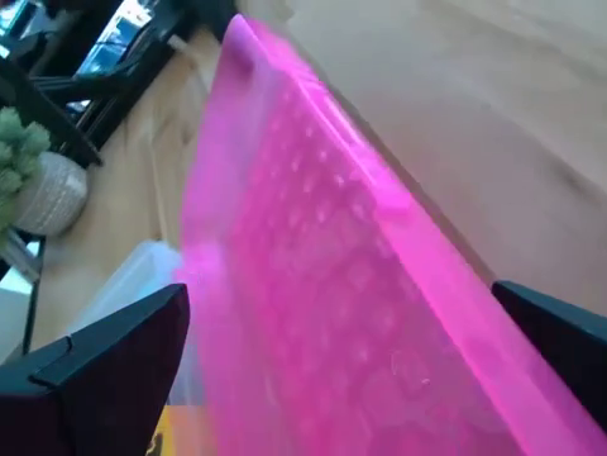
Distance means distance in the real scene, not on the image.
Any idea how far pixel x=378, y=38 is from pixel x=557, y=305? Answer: 20.1 centimeters
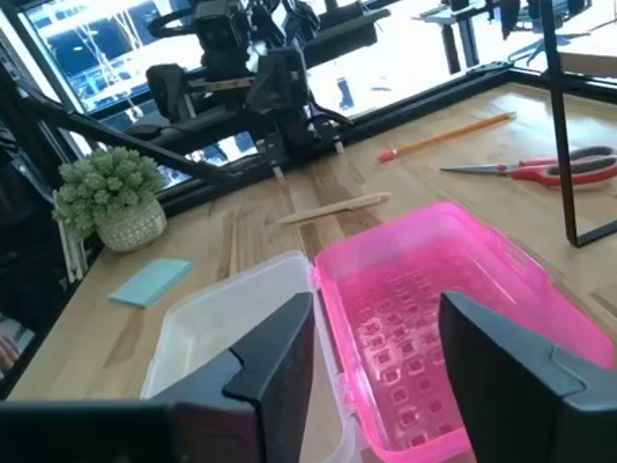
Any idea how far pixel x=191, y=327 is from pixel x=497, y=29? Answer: 344.0 centimeters
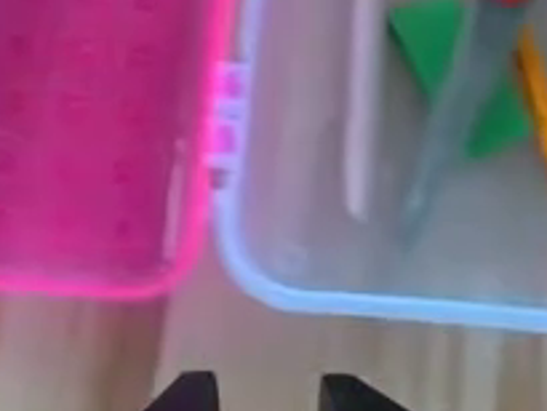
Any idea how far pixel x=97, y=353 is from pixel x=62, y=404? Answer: 1.6 centimeters
